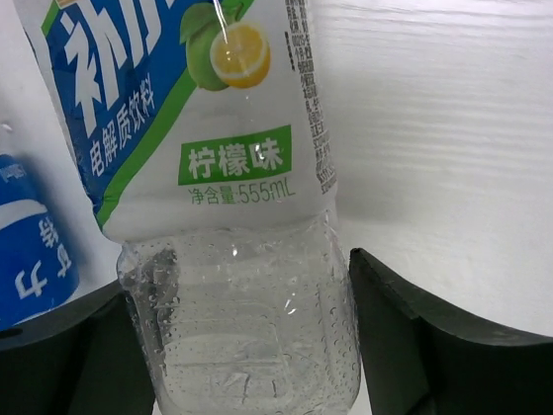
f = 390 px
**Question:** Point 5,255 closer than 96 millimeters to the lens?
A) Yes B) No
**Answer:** B

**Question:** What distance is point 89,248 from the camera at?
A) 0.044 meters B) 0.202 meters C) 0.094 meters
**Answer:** B

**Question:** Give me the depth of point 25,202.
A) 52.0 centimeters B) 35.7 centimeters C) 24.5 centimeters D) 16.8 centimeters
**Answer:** D

